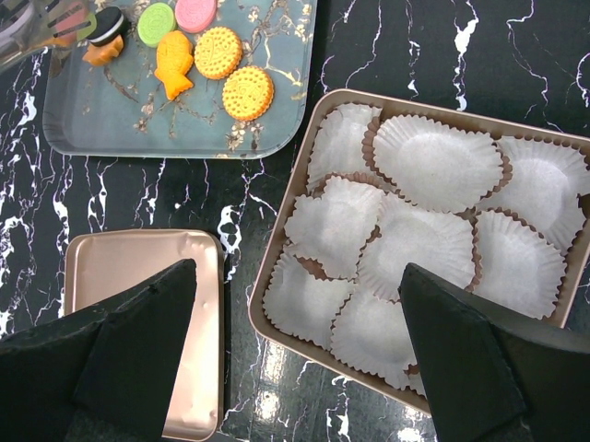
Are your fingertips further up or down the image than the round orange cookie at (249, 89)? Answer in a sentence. The fingertips are further down in the image.
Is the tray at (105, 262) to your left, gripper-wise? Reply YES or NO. YES
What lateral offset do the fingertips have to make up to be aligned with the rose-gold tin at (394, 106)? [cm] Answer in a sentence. To be in line with the rose-gold tin at (394, 106), the fingertips should slide 7.0 cm to the right.
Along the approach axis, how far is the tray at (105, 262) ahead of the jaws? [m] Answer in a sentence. Ignoring sideways offset, the tray at (105, 262) is ahead of the fingertips along the gripper's axis by 0.130 m.
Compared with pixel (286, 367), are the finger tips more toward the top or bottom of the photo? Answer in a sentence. The finger tips are nearer the top of the photo than pixel (286, 367).
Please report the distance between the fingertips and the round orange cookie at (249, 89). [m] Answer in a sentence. Measured at the fingertips, my distance to the round orange cookie at (249, 89) is 0.222 m.
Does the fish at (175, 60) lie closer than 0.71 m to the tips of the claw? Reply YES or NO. YES
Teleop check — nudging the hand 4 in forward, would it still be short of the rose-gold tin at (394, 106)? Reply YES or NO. YES
